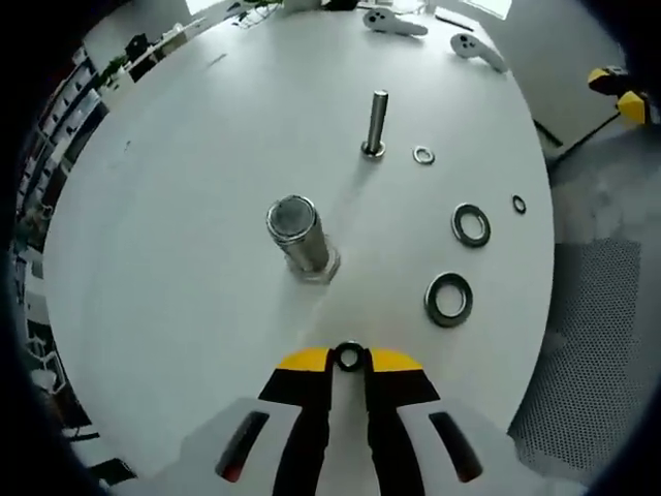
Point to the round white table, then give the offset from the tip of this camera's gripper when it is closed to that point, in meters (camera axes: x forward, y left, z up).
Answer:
[166, 259], offset (0.013, 0.145, 0.044)

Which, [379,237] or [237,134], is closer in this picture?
[379,237]

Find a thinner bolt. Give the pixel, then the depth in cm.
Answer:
[375, 121], 12.6 cm

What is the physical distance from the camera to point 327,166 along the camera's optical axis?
0.159m

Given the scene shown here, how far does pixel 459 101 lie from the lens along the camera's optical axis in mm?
193

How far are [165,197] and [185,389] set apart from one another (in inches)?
6.73

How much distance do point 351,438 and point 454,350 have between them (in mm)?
92

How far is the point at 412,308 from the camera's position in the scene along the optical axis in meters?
0.131

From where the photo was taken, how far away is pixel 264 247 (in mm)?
141

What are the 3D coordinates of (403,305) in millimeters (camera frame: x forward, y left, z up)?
(132, -37, -33)

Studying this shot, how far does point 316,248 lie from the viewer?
9.4cm

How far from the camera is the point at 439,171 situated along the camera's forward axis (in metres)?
0.160

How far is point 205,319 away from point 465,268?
0.188 meters

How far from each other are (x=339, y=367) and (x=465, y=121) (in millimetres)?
260

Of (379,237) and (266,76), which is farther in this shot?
(266,76)

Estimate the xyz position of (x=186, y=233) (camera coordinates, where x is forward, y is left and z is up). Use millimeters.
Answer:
(144, 128, 16)

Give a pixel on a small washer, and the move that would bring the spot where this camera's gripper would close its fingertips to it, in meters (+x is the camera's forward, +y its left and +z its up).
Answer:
(349, 357), offset (-0.001, -0.006, -0.013)

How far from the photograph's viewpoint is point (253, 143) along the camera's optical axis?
0.549 feet

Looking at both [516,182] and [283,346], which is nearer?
[283,346]

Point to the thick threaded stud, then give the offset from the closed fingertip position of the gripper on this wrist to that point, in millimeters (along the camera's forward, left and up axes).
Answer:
(296, 233), offset (-51, 14, 57)

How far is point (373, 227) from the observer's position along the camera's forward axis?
5.73 inches
